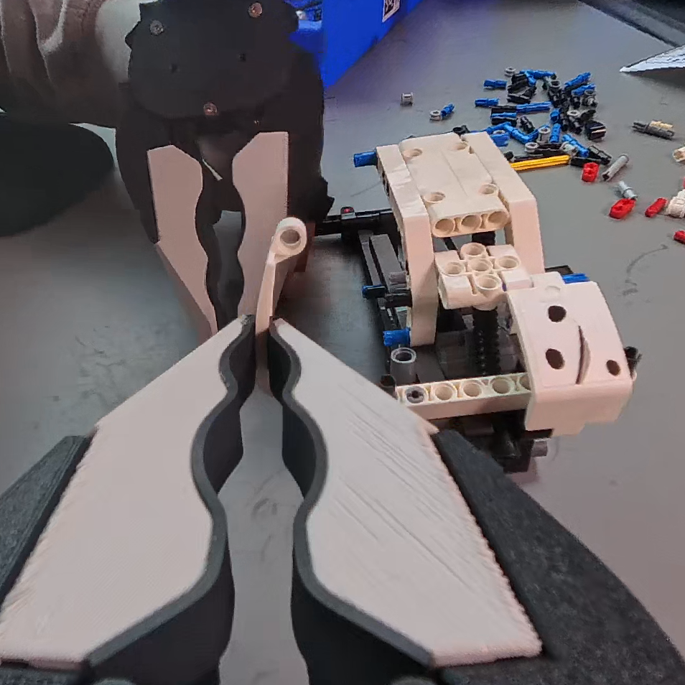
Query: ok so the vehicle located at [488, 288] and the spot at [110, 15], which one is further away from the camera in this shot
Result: It would be the spot at [110, 15].
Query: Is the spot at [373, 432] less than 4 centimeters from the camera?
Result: no
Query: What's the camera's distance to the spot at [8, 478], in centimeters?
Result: Its depth is about 21.9 centimeters.
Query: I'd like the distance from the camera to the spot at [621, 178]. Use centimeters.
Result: Its depth is about 36.4 centimeters.
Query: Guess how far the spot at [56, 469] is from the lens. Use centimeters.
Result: About 8.2 centimeters.
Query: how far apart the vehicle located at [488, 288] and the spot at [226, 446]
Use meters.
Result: Best guess: 0.105 meters.
